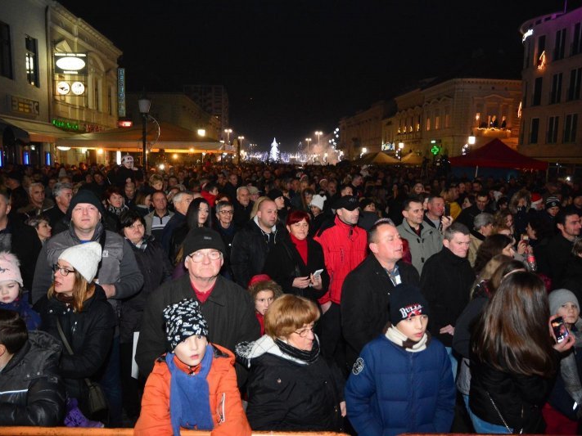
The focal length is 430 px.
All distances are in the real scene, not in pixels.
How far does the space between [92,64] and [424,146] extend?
43.8m

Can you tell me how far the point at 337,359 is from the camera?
563cm

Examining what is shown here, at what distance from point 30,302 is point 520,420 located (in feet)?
15.6

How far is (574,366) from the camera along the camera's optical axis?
339 centimetres

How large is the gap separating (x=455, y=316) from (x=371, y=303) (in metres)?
1.16

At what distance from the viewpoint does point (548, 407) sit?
3.66 m

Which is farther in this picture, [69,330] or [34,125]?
[34,125]

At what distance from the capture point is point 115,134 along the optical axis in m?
15.6

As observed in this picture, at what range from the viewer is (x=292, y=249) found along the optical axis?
5.16 metres

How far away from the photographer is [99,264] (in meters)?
4.07

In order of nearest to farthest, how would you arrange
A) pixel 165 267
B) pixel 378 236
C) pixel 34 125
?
pixel 378 236 < pixel 165 267 < pixel 34 125

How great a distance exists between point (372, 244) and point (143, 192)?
569 cm

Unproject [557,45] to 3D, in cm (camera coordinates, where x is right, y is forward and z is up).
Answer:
(2112, 3389, 1371)

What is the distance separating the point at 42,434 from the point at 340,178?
19.1 m

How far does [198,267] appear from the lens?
10.6ft

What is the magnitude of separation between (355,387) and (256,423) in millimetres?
707

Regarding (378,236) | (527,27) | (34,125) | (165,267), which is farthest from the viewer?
(527,27)

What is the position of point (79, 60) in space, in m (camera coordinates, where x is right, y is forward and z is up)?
(-12.18, 24.82, 9.07)

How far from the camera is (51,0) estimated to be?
25754mm

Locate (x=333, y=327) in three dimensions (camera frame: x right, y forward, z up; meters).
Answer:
(0.55, 5.50, -1.41)

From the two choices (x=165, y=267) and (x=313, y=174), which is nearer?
(x=165, y=267)

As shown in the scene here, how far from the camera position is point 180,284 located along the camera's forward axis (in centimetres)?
329
